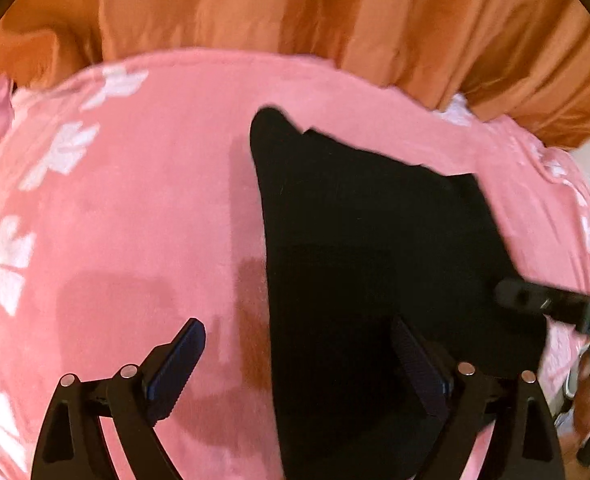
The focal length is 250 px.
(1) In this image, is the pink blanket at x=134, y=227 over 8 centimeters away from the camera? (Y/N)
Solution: Y.
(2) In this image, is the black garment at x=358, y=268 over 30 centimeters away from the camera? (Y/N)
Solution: N.
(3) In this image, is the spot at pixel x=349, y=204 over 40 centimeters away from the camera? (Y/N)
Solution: N.
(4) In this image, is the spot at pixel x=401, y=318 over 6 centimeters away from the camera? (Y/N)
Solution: Y.
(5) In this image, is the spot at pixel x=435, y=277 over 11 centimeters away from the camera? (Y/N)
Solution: Y.
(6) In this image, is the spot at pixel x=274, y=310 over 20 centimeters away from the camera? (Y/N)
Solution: N.
